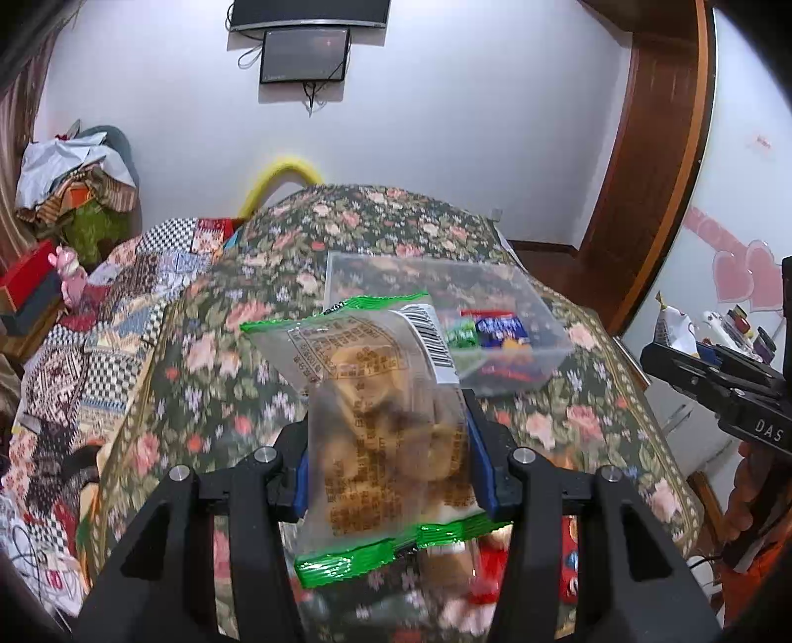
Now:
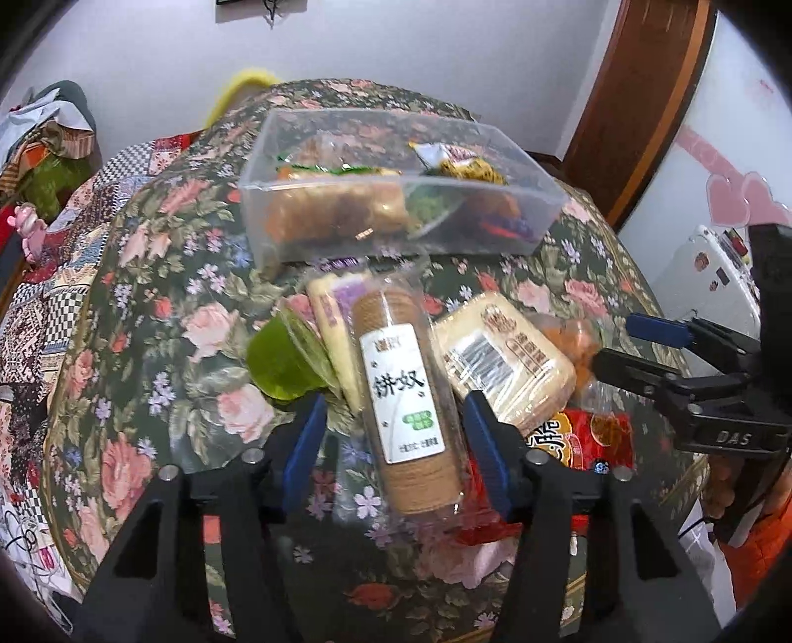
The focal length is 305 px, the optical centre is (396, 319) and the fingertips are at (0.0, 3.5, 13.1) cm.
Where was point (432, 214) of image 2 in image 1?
[464, 366]
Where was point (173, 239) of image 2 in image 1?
[243, 361]
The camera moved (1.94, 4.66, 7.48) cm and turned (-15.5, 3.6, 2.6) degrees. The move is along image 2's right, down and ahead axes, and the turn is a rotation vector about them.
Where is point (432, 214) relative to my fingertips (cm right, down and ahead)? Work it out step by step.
Match in image 1: (464, 366)
Lens distortion: too large to triangulate
Estimated depth ~ 20.8 cm
Right of the camera ~ 2.6 cm
Down from the camera ~ -7.5 cm
From the fingertips = (right, down, depth) - fingertips = (2.6, -7.5, 20.8) - (0.0, 3.5, 13.1) = (2.6, -11.0, 7.7) cm
Between the fingers? no
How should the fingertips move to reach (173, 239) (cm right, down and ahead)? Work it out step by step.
Match in image 1: (243, 361)
Lens distortion: too large to triangulate
Estimated depth ~ 21.5 cm
Right of the camera ~ -20.3 cm
Down from the camera ~ -7.3 cm
From the fingertips = (right, down, depth) - fingertips = (-20.3, -7.3, 21.5) - (0.0, 3.5, 13.1) = (-20.3, -10.8, 8.4) cm
Between the fingers? no
